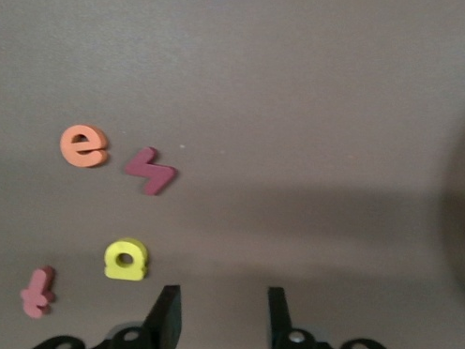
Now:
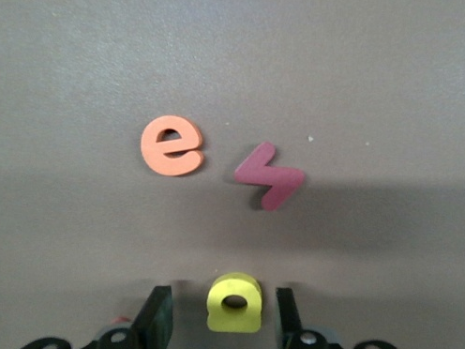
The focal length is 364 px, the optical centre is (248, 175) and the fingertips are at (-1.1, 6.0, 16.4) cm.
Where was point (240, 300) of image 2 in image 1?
[128, 257]
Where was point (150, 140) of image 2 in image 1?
[67, 141]
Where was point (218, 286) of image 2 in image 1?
[113, 246]
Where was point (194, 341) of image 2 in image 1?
[97, 285]
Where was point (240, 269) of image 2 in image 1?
[131, 236]
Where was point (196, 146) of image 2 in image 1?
[99, 148]
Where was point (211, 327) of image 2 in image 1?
[108, 275]
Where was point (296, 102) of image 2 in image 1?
[173, 120]
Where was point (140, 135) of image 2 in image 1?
[60, 137]
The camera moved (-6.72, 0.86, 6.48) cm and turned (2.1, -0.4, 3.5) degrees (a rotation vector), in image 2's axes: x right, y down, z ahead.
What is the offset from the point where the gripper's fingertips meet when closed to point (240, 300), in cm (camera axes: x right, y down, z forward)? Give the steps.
Match in image 1: (128, 257)
Lens distortion: small
Without the rotation = (128, 257) rotated by (-2.1, 0.4, -3.5) degrees = (135, 278)
Shift in x = 135 - 240 = -105 px
Pixels from centre = 135 - 248 = -113 px
Depth = (focal length * move right - pixels from centre * move ahead) / shift = (364 * (-6.72) - (-113) * 6.48) / (-105) = (-2446.08 - (-732.24)) / (-105) = -1713.84 / (-105) = 16.3 cm
Right of the camera = (x - centre x) * depth / focal length = (240 - 248) * 16.3 / 364 = -0.4 cm
Down from the camera = (y - centre y) * depth / focal length = (300 - 175) * 16.3 / 364 = 5.6 cm
Offset = (right, down, depth) - fingertips = (-0.4, 5.6, 16.3) - (-1.1, 6.0, 16.4) = (0.7, -0.4, -0.1) cm
If I closed now, would that point be between the fingertips? yes
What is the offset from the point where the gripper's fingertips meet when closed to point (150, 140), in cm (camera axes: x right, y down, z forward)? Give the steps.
Match in image 1: (67, 141)
Lens distortion: small
Without the rotation = (67, 141) rotated by (-2.1, 0.4, -3.5) degrees = (69, 165)
Shift in x = 69 - 150 = -81 px
Pixels from centre = 69 - 248 = -179 px
Depth = (focal length * move right - pixels from centre * move ahead) / shift = (364 * (-6.72) - (-179) * 6.48) / (-81) = (-2446.08 - (-1159.92)) / (-81) = -1286.16 / (-81) = 15.9 cm
Right of the camera = (x - centre x) * depth / focal length = (150 - 248) * 15.9 / 364 = -4.3 cm
Down from the camera = (y - centre y) * depth / focal length = (140 - 175) * 15.9 / 364 = -1.5 cm
Offset = (right, down, depth) - fingertips = (-4.3, -1.5, 15.9) - (-1.1, 6.0, 16.4) = (-3.2, -7.5, -0.5) cm
If I closed now, would that point be between the fingertips? no
